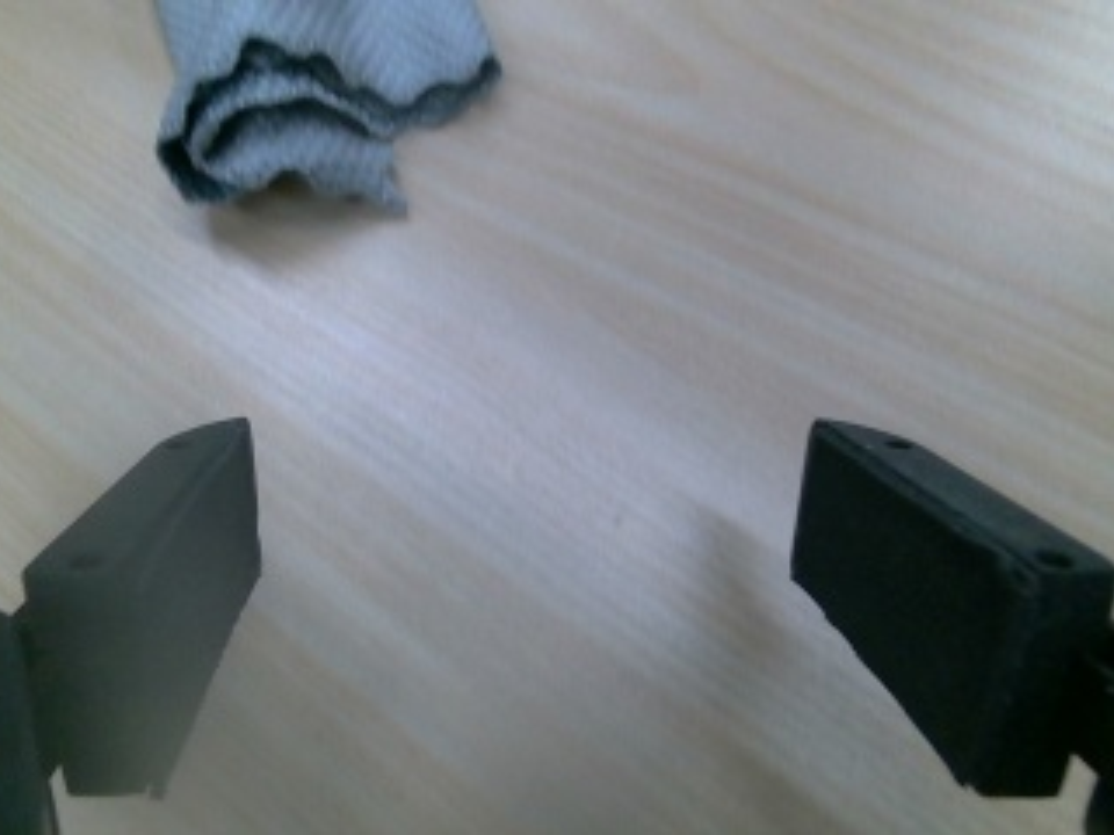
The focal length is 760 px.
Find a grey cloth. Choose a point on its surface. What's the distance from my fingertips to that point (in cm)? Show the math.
Where the fingertips would meet: pixel (521, 461), depth ≈ 11.2 cm
Grey cloth: pixel (311, 78), depth ≈ 14.0 cm
Ahead = object depth - fingertip depth = 14.0 - 11.2 = 2.8 cm
Right of the fingertips ≈ -3.7 cm
Down from the fingertips ≈ -6.9 cm
Total distance = sqrt(ahead^2 + right^2 + down^2) = sqrt(2.8^2 + (-3.7)^2 + (-6.9)^2) = 8.3 cm
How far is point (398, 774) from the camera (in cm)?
11.1
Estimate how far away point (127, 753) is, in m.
0.066
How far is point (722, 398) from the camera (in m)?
0.129
